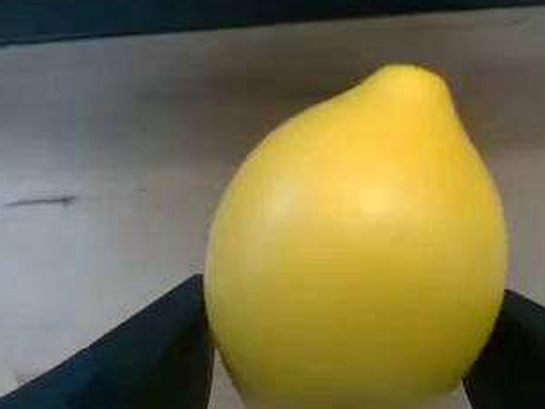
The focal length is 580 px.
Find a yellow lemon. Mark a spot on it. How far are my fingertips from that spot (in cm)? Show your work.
Where the fingertips would meet: pixel (342, 295), depth ≈ 10.9 cm
Yellow lemon: pixel (356, 270), depth ≈ 7.7 cm
Ahead = object depth − fingertip depth = 7.7 − 10.9 = -3.2 cm
Right of the fingertips ≈ -0.1 cm
Down from the fingertips ≈ -0.9 cm
Total distance = √(ahead² + right² + down²) = √((-3.2)² + (-0.1)² + (-0.9)²) = 3.3 cm
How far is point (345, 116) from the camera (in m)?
0.083
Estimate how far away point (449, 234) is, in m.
0.079
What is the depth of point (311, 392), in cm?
8.1
